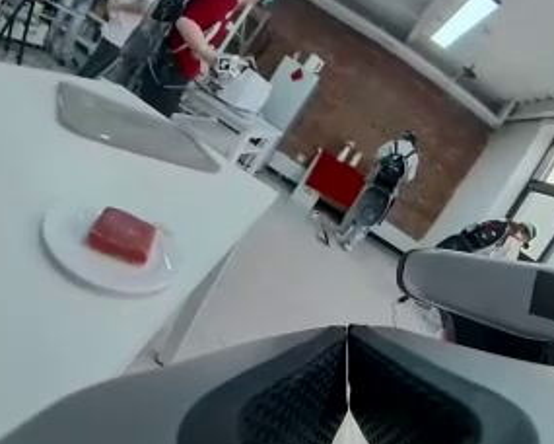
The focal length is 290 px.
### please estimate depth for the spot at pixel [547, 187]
The depth is 232.2 centimetres.

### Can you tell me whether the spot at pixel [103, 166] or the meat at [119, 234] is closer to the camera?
The meat at [119, 234] is closer.

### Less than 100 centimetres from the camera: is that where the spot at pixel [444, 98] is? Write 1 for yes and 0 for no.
0

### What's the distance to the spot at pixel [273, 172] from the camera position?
Estimated at 426.0 centimetres.

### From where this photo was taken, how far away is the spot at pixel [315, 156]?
It's about 373.0 centimetres away.

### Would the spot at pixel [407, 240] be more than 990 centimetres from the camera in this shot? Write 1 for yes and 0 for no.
0

